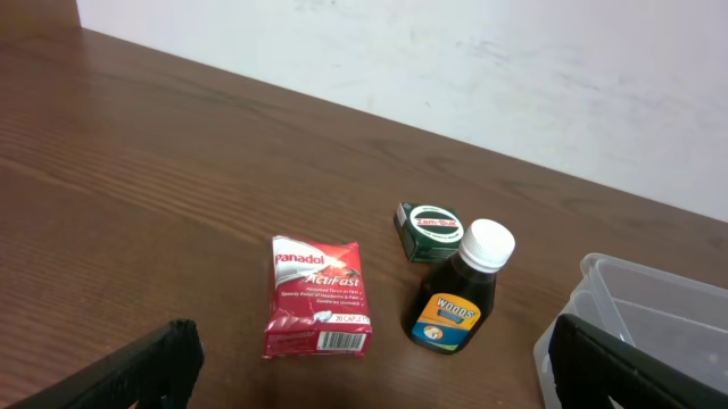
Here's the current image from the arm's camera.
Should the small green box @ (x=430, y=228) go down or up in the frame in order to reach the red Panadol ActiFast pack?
down
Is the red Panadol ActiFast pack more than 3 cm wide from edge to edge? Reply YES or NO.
YES.
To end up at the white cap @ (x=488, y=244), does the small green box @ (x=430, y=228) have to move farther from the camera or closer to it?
closer
